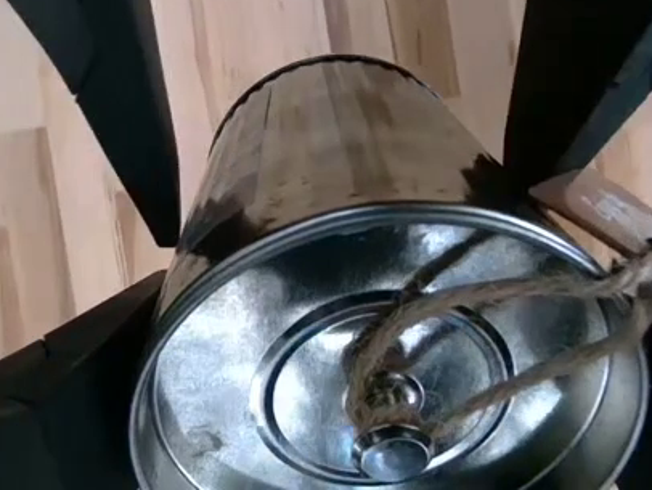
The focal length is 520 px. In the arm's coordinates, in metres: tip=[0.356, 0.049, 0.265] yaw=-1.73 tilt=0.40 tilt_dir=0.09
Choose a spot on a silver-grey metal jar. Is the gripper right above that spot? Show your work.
Silver-grey metal jar: pixel (352, 185)
Where the gripper would land: (373, 290)
Error right in the picture ≈ -0.002 m
Error up in the picture ≈ 0.020 m
Picture right, in the arm's axes = (cos(yaw), sin(yaw)) = (cos(-1.73), sin(-1.73)) = (-0.159, -0.987)
Picture up, in the arm's axes = (-sin(yaw), cos(yaw)) = (0.987, -0.159)
Move = error right × picture right + error up × picture up = -0.002 × (-0.159, -0.987) + 0.020 × (0.987, -0.159) = (0.020, -0.001) m
Goal = tip + move = (0.356, 0.049) + (0.020, -0.001) = (0.376, 0.048) m
Distance to move = √(0.020² + (-0.001)²) = 0.02002 m
Lined up (within 0.02 m)? 0.02002 ≥ 0.02, so no
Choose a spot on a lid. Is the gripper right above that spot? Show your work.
Lid: pixel (241, 424)
Where the gripper would land: (373, 290)
Error right in the picture ≈ -0.020 m
Error up in the picture ≈ -0.017 m
Picture right, in the arm's axes = (cos(yaw), sin(yaw)) = (cos(-1.73), sin(-1.73)) = (-0.159, -0.987)
Picture up, in the arm's axes = (-sin(yaw), cos(yaw)) = (0.987, -0.159)
Move = error right × picture right + error up × picture up = -0.020 × (-0.159, -0.987) + (-0.017) × (0.987, -0.159) = (-0.014, 0.022) m
Goal = tip + move = (0.356, 0.049) + (-0.014, 0.022) = (0.342, 0.071) m
Distance to move = √((-0.014)² + 0.022²) = 0.026 m
Lined up (within 0.02 m)? 0.026 ≥ 0.02, so no
